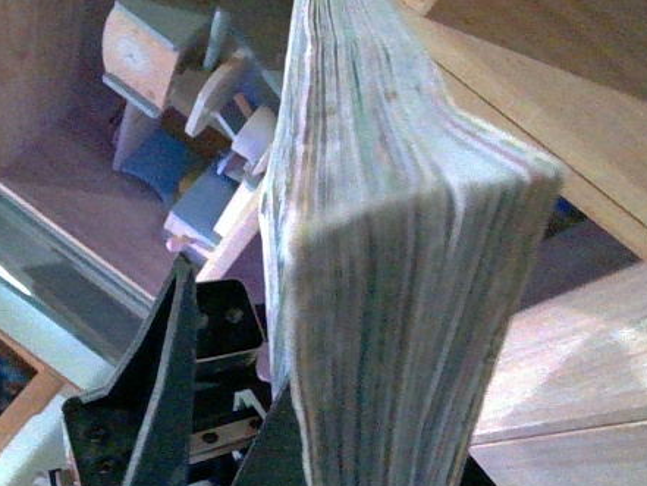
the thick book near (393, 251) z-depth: 54 mm
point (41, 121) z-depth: 805 mm
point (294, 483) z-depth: 67 mm
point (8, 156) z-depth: 791 mm
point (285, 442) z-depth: 73 mm
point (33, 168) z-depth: 816 mm
